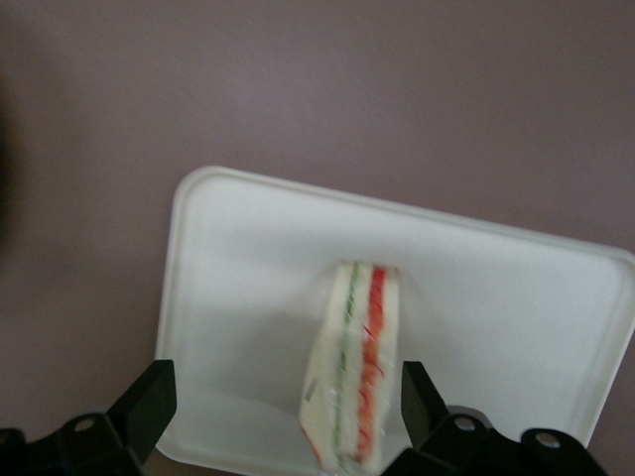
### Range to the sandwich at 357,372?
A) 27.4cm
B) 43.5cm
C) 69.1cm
A

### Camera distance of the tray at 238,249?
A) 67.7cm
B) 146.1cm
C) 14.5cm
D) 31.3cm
D

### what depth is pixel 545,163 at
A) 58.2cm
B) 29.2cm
B

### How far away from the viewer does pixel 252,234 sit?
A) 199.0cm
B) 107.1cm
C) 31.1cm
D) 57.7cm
C

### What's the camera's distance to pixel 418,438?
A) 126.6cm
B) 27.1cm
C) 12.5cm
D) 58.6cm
C

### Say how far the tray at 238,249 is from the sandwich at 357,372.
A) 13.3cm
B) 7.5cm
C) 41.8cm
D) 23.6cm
A

